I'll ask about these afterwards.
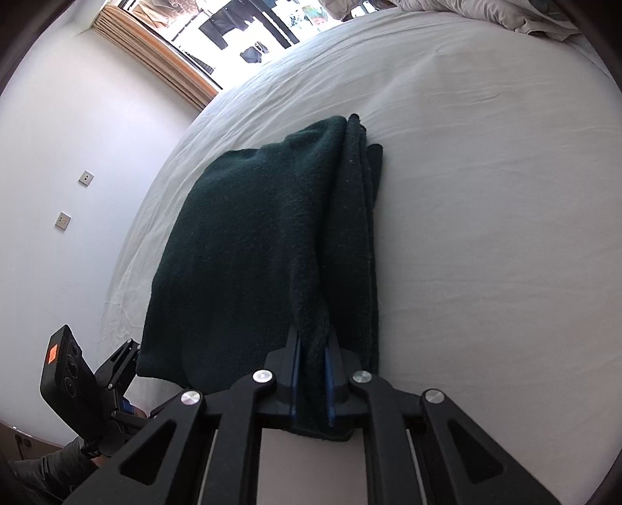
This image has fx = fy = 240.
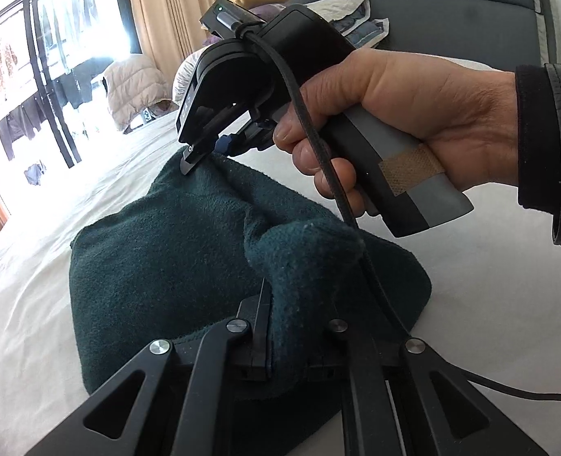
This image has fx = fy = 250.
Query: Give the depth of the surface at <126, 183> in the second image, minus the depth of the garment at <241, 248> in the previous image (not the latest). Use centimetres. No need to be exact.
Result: 34 cm
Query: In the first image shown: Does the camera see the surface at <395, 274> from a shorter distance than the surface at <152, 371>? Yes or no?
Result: yes
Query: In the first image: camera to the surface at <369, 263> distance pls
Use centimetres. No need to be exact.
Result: 13 cm
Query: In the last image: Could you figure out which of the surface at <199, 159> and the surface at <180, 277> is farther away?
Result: the surface at <199, 159>
